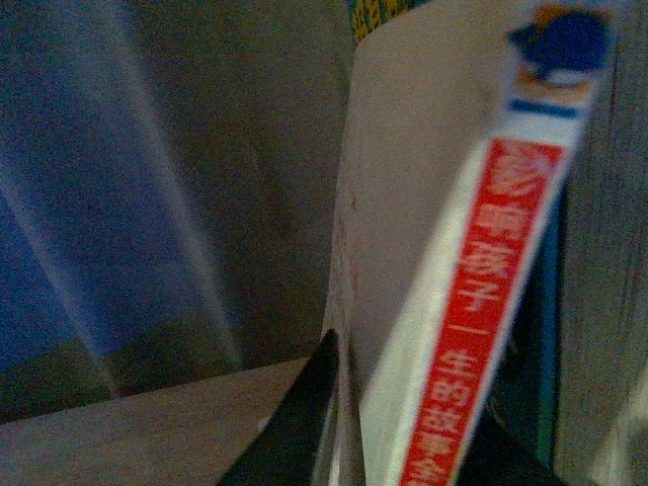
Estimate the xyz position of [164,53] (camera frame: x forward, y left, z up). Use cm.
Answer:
(30.6, 12.1, 14.9)

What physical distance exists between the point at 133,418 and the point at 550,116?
1.020 feet

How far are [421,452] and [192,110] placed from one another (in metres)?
0.322

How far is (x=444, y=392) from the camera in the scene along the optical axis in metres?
0.060

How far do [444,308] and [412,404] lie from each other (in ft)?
0.053

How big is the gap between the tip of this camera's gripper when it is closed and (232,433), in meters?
0.184

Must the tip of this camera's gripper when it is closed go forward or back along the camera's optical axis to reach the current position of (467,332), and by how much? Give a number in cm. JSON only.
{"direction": "back", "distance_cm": 4.4}

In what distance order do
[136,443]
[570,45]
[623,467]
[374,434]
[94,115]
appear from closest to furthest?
[570,45] → [374,434] → [623,467] → [136,443] → [94,115]

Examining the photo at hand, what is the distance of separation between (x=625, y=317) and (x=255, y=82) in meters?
0.308

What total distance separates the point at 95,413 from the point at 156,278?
0.125 m

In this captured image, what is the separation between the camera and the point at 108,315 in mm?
380

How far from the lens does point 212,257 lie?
0.377m

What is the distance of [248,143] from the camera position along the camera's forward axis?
1.131ft

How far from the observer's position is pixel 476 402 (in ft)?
0.197

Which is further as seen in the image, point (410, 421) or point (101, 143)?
point (101, 143)

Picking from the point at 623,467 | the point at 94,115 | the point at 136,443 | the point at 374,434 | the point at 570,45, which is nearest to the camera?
the point at 570,45

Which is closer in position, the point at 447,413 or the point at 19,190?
the point at 447,413

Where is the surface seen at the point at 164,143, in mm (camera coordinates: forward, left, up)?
(330, 130, 86)

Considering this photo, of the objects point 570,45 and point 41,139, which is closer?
point 570,45

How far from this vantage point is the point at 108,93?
311 millimetres

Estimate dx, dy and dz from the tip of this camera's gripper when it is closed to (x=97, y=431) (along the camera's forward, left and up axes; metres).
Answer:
(0.173, 0.164, -0.105)

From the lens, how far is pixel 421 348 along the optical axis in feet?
0.196

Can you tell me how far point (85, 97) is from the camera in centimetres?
31.1

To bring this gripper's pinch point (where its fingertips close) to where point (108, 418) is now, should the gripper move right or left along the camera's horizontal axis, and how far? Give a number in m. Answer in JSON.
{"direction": "left", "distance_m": 0.161}

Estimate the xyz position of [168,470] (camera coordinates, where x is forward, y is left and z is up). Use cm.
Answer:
(23.3, 9.0, -12.9)

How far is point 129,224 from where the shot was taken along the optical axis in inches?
13.83
